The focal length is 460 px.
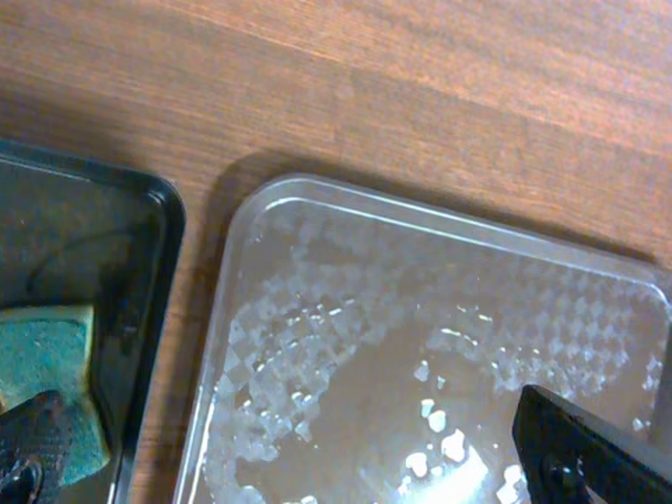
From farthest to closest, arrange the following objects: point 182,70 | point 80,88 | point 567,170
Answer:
point 567,170
point 182,70
point 80,88

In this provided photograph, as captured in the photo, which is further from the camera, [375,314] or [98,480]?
[375,314]

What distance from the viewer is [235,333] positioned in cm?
28.5

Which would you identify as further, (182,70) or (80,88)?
(182,70)

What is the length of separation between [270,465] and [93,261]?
173mm

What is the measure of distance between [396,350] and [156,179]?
0.20m

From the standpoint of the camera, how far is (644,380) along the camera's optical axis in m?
0.42

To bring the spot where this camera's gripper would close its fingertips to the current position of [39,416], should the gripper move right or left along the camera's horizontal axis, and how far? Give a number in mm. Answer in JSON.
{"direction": "left", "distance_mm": 46}

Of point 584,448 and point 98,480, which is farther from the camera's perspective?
point 98,480

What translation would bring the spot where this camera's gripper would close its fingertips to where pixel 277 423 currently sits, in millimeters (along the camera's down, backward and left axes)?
(79, -202, 29)

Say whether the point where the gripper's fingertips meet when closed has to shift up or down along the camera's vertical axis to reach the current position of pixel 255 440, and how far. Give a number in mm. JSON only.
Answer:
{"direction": "down", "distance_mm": 89}

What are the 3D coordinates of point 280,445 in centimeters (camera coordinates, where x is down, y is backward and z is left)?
(12.8, -29.8, 3.7)

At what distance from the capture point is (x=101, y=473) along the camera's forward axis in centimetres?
25.7

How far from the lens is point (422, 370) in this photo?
335mm

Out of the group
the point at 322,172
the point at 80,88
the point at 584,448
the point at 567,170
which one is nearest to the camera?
the point at 584,448

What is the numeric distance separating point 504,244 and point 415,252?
7.6 cm

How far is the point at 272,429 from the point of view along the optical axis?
0.30 metres

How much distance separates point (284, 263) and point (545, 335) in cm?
22.2

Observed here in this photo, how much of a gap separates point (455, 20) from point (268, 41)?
145mm

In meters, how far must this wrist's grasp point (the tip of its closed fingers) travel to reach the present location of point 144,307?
0.20

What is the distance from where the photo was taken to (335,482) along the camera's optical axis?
0.31 meters

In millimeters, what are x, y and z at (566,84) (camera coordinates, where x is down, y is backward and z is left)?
(-134, -379, -183)

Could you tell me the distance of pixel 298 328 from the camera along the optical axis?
0.30 meters

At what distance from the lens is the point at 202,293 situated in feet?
0.91

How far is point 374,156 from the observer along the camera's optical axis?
0.32 m

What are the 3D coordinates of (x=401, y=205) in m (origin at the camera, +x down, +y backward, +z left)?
(-0.032, -0.316, -0.044)

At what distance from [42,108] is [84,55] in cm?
3.9
